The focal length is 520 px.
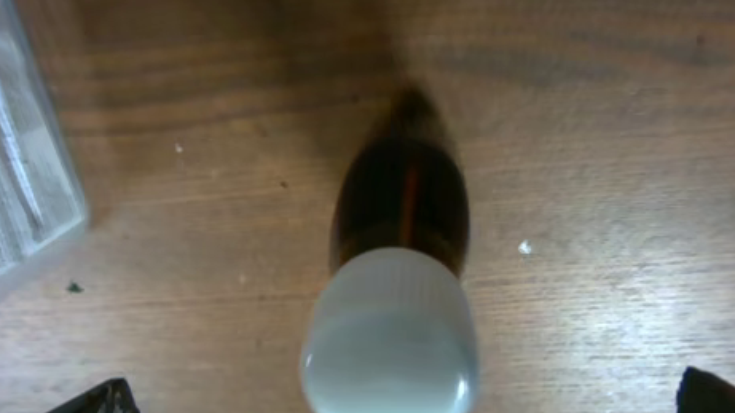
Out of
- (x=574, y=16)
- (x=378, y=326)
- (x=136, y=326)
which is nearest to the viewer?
(x=378, y=326)

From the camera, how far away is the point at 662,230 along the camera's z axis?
0.601 feet

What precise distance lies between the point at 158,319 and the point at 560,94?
0.180 meters

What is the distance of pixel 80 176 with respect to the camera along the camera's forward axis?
199 millimetres

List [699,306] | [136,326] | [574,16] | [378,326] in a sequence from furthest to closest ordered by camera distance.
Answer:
[136,326] > [699,306] > [574,16] > [378,326]

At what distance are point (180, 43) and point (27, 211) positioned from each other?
73 mm

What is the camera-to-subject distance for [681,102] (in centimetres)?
16.8

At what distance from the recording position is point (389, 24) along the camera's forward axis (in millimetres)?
169

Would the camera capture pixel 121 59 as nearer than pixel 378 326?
No

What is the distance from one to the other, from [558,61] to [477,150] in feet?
0.128

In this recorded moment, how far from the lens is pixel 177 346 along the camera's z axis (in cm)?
22.2

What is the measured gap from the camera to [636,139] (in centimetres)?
17.3

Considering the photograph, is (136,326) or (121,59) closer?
(121,59)

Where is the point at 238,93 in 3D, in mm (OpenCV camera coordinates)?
(-44, -39, 181)

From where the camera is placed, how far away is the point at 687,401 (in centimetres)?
8.3

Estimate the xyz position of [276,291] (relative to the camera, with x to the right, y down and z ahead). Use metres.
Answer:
(-0.036, 0.034, 0.208)

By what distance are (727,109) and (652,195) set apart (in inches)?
1.42

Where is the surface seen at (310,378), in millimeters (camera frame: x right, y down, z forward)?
(-9, 28, 85)

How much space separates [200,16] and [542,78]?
115 millimetres

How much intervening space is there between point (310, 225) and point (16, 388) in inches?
6.50

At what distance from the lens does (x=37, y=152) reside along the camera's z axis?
0.576 feet

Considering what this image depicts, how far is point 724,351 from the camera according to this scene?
0.198m

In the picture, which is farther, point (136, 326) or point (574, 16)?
point (136, 326)
